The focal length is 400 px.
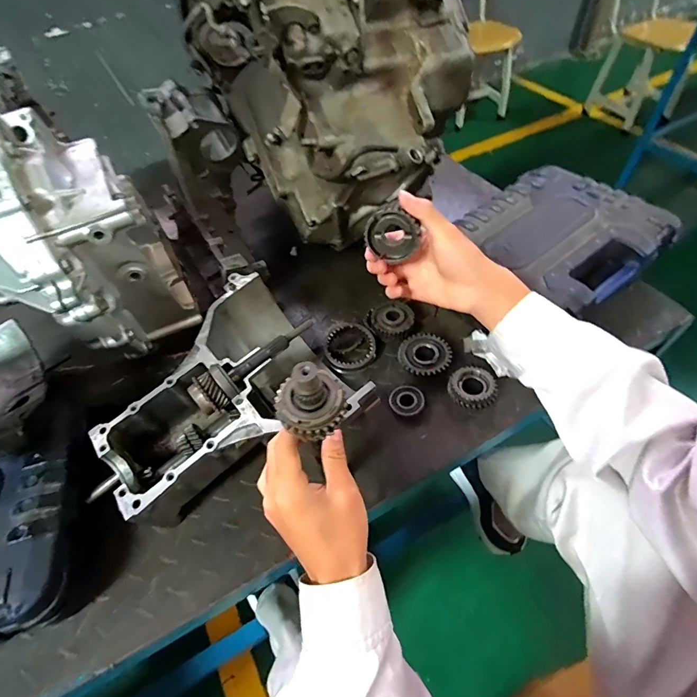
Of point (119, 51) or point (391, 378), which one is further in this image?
point (119, 51)

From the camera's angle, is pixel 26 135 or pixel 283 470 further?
pixel 26 135

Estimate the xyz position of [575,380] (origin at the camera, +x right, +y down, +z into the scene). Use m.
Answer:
(0.220, 0.032, 0.391)

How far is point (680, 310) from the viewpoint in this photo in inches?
25.37

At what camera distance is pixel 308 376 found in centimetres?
29.0

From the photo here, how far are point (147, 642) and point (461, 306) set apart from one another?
0.51 metres

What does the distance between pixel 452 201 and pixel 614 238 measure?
0.34 m

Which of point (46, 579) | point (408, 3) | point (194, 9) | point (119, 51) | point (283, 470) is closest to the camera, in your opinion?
point (283, 470)

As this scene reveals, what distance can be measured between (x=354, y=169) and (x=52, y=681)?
2.330 ft

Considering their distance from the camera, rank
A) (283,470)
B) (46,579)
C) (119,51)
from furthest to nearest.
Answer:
(119,51) > (46,579) > (283,470)

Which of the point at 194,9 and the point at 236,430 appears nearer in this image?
the point at 236,430

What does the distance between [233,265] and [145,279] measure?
0.14m

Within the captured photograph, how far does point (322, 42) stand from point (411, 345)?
427 millimetres

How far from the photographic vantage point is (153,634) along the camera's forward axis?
44.6 cm

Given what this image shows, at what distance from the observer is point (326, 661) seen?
0.32 m

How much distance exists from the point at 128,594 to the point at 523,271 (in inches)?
27.04

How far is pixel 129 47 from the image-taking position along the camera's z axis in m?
1.85

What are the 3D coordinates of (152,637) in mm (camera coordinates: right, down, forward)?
(-218, 321, 444)

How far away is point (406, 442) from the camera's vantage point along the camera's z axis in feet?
1.81

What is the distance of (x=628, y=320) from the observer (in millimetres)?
652

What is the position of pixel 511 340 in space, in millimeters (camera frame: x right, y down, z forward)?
(172, -9, 426)

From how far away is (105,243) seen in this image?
0.46m

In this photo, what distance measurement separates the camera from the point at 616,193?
0.71m
